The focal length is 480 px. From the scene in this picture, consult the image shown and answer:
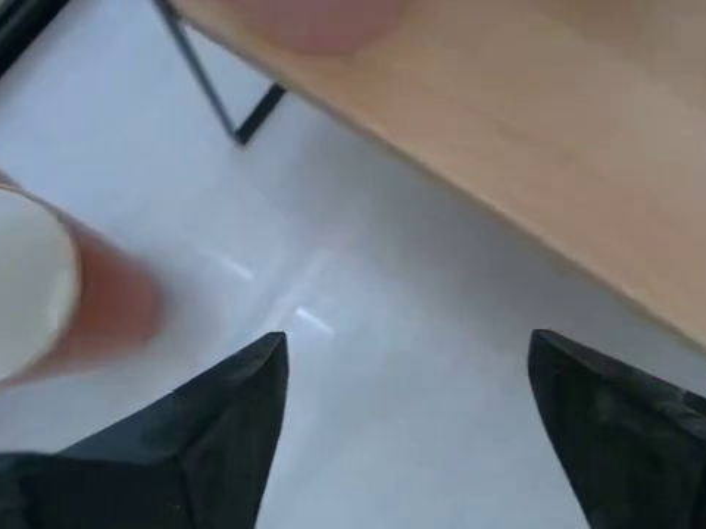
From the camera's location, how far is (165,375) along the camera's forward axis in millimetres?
328

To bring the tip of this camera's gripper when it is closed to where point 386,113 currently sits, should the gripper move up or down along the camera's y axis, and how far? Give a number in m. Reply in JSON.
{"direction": "up", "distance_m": 0.083}

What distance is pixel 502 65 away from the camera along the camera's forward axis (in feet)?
0.663

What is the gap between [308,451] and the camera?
0.316 m

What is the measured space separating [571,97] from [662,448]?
0.575 feet

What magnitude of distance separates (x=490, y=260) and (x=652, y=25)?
0.174m

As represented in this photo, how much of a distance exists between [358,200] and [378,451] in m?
0.176

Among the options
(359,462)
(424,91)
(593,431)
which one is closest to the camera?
(593,431)

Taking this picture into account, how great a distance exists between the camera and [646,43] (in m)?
0.204

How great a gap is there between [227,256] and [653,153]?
266mm

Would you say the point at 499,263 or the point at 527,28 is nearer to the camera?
the point at 527,28

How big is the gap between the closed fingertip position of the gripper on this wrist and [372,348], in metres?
0.225

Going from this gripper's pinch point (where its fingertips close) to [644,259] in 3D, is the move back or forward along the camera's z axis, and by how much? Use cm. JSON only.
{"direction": "forward", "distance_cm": 7.9}

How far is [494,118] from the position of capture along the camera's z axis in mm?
198

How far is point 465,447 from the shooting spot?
316 mm

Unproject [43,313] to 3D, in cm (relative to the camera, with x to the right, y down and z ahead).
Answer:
(-14.0, 2.2, 21.7)

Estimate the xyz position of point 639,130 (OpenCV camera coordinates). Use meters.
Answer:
(0.121, -0.057, 0.197)

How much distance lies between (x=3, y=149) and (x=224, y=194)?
168mm

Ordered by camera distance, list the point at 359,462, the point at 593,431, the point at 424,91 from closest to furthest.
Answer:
the point at 593,431 → the point at 424,91 → the point at 359,462

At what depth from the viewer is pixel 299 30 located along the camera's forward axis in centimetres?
19.1

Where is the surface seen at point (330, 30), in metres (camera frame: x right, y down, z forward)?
(-0.009, -0.095, 0.193)

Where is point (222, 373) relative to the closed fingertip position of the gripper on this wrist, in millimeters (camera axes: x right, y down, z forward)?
(-35, -2, -30)

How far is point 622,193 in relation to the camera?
19.3 cm

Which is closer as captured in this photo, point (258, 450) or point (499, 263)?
point (258, 450)

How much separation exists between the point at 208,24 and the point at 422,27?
0.303 feet

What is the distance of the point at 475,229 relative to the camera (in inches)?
13.62
